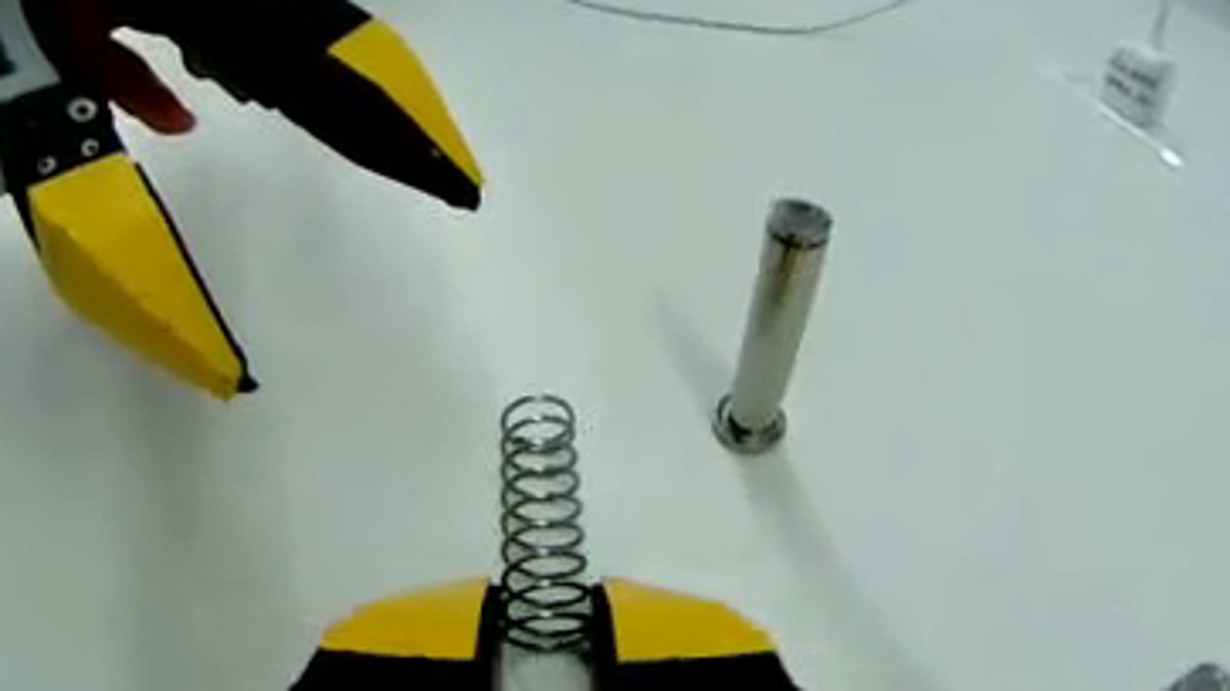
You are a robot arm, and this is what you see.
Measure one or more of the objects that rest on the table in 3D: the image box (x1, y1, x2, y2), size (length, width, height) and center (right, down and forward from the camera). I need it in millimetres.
- silver metal cylinder: [715, 196, 830, 454], [12, 11, 58], [31, 0, 138] mm

